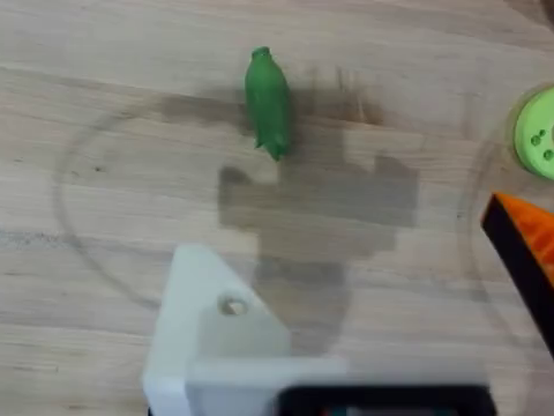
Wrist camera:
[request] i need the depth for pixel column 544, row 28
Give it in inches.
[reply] About 16.2 in from the camera.
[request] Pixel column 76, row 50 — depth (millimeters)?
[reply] It's about 383 mm away.
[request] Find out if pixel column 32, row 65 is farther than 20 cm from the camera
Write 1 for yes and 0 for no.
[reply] 1
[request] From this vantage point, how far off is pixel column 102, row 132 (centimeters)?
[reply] Its depth is about 38.7 cm.
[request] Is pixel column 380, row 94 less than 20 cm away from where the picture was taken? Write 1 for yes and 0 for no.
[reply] 0
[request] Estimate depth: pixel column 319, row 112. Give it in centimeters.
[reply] Roughly 40.1 cm.
